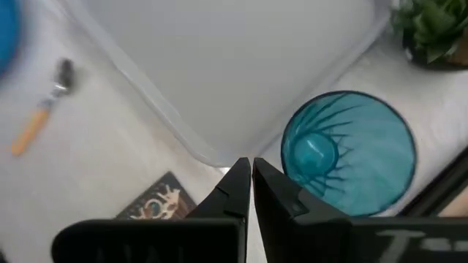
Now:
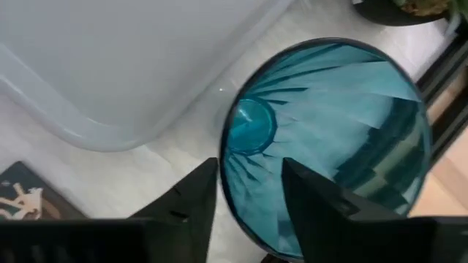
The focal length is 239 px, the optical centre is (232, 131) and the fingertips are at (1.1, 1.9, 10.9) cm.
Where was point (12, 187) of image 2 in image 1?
[165, 186]
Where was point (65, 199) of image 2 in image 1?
[191, 198]
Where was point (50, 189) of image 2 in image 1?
[184, 191]
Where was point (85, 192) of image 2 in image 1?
[203, 194]
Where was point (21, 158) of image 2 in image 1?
[170, 169]
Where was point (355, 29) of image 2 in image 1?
[414, 76]
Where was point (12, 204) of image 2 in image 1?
[163, 197]
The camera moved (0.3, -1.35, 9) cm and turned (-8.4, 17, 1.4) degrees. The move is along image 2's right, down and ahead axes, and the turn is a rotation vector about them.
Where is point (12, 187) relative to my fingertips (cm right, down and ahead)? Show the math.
In image 1: (165, 186)
Lens distortion: small
With the camera's turn undone = (165, 186) rotated by (8.4, -17, -1.4) degrees = (83, 158)
Parallax in x = 83 - 12 = 71 px
Pixels from centre = 83 - 232 = -149 px
Depth = (focal length * move right - pixels from centre * move ahead) / parallax = (239 * 0.3 - (-149) * 9) / 71 = (71.7 - (-1341)) / 71 = 1412.7 / 71 = 19.9 cm
Right of the camera: about -18.5 cm
Down from the camera: about 4.7 cm
Offset = (right, down, depth) - fingertips = (-18.5, 4.7, 19.9) - (1.1, 1.9, 10.9) = (-19.6, 2.8, 9.0) cm
Between the fingers? no
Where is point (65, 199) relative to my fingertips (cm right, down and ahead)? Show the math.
In image 1: (191, 198)
Lens distortion: small
With the camera's turn undone = (191, 198) rotated by (8.4, -17, -1.4) degrees = (116, 168)
Parallax in x = 116 - 65 = 51 px
Pixels from centre = 116 - 232 = -116 px
Depth = (focal length * move right - pixels from centre * move ahead) / parallax = (239 * 0.3 - (-116) * 9) / 51 = (71.7 - (-1044)) / 51 = 1115.7 / 51 = 21.9 cm
Right of the camera: about -15.5 cm
Down from the camera: about 6.2 cm
Offset = (right, down, depth) - fingertips = (-15.5, 6.2, 21.9) - (1.1, 1.9, 10.9) = (-16.6, 4.3, 11.0) cm
Between the fingers? no
